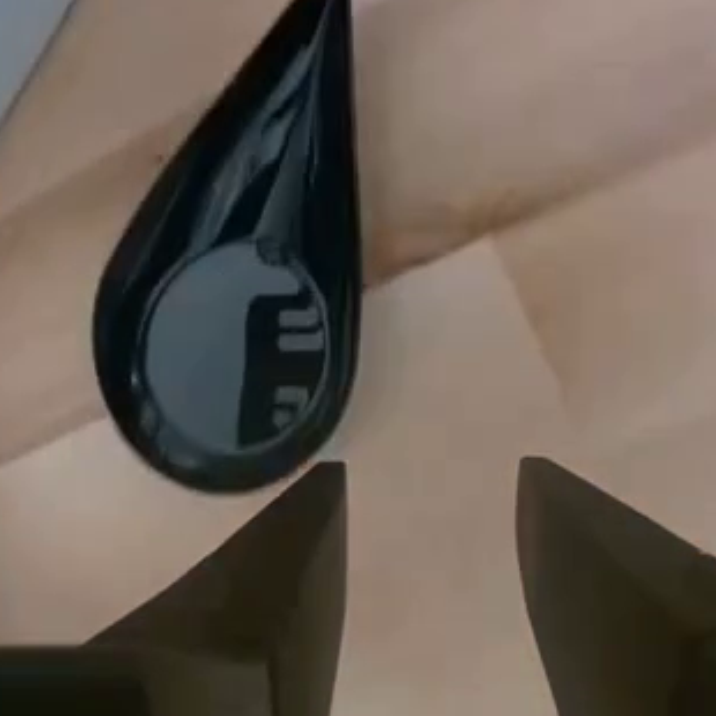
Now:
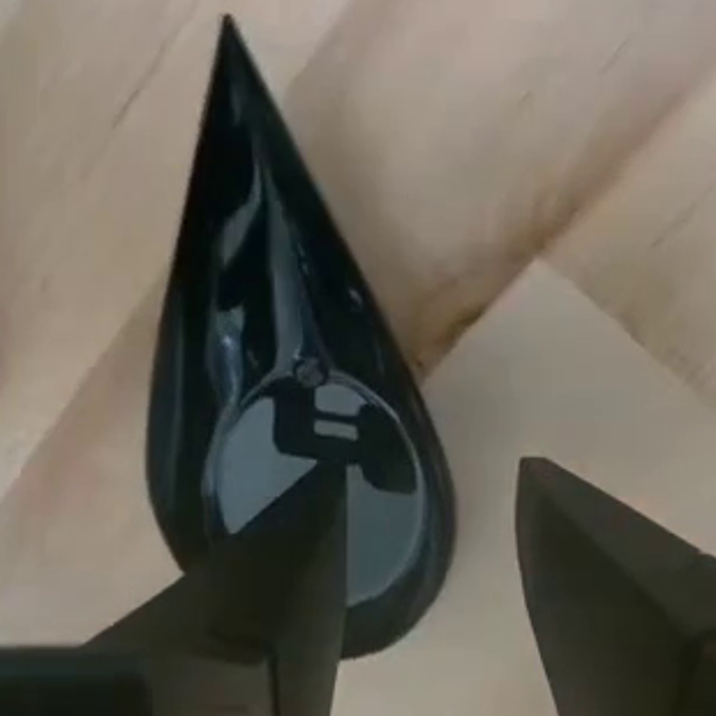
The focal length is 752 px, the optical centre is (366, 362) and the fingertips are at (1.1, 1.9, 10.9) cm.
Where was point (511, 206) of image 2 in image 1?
[483, 189]
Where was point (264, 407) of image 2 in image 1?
[224, 260]
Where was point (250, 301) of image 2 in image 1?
[256, 173]
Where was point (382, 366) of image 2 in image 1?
[339, 264]
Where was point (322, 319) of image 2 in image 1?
[307, 213]
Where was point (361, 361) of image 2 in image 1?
[320, 259]
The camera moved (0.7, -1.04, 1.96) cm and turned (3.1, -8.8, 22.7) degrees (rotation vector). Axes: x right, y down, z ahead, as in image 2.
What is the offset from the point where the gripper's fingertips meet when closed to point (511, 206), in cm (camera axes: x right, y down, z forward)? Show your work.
Same point in image 1: (483, 189)
Lens distortion: small
Corrected for the turn = (483, 189) rotated by (-3.1, 8.8, -22.7) degrees = (529, 171)
Shift in y = 171 - 206 = -35 px
Pixels from centre = 171 - 362 = -191 px
Depth = (focal length * move down - pixels from centre * move ahead) / shift = (752 * (-1.04) - (-191) * 1.96) / (-35) = (-782.08 - (-374.36)) / (-35) = -407.72 / (-35) = 11.6 cm
Right of the camera = (x - centre x) * depth / focal length = (511 - 366) * 11.6 / 752 = 2.2 cm
Down from the camera = (y - centre y) * depth / focal length = (206 - 362) * 11.6 / 752 = -2.4 cm
Offset = (right, down, depth) - fingertips = (2.2, -2.4, 11.6) - (1.1, 1.9, 10.9) = (1.1, -4.3, 0.7) cm
Is that point where the fingertips would close? no
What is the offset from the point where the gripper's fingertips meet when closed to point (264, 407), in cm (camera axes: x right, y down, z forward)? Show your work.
Same point in image 1: (224, 260)
Lens distortion: small
Corrected for the turn = (224, 260) rotated by (-3.1, 8.8, -22.7) degrees = (319, 341)
Shift in y = 341 - 407 = -66 px
Pixels from centre = 341 - 362 = -21 px
Depth = (focal length * move down - pixels from centre * move ahead) / shift = (752 * (-1.04) - (-21) * 1.96) / (-66) = (-782.08 - (-41.16)) / (-66) = -740.92 / (-66) = 11.2 cm
Right of the camera = (x - centre x) * depth / focal length = (264 - 366) * 11.2 / 752 = -1.5 cm
Down from the camera = (y - centre y) * depth / focal length = (407 - 362) * 11.2 / 752 = 0.7 cm
Offset = (right, down, depth) - fingertips = (-1.5, 0.7, 11.2) - (1.1, 1.9, 10.9) = (-2.6, -1.2, 0.3) cm
Is that point where the fingertips would close? maybe
